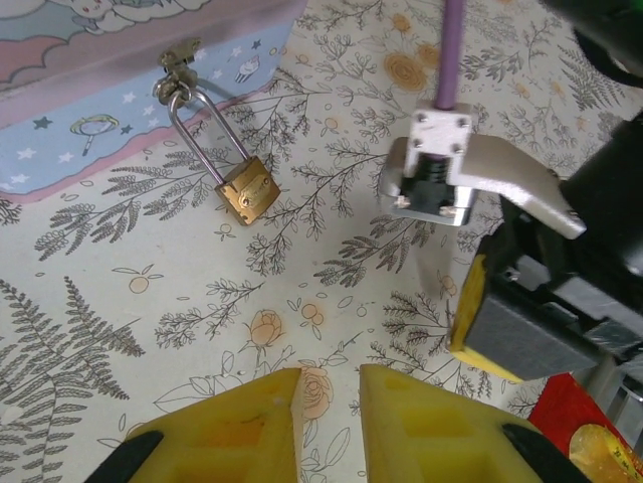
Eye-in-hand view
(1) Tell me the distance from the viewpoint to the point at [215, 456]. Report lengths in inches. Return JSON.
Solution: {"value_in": 2.3}
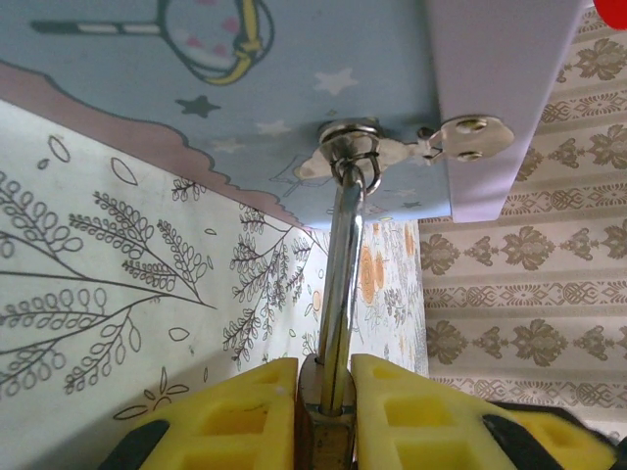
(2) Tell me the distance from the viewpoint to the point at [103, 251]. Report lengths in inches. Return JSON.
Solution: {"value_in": 2.7}
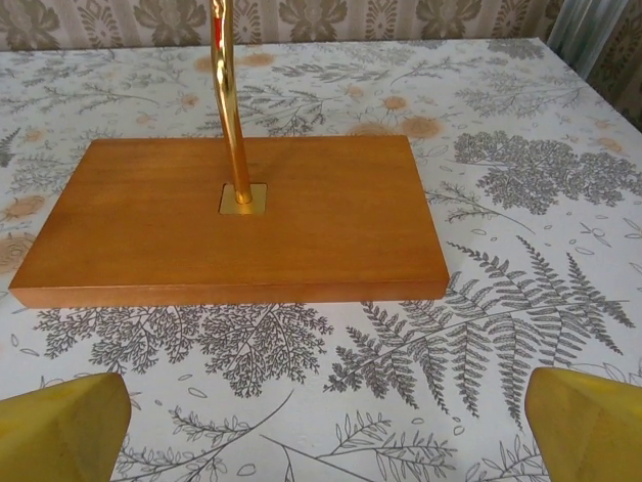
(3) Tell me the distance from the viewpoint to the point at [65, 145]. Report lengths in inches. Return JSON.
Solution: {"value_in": 11.4}
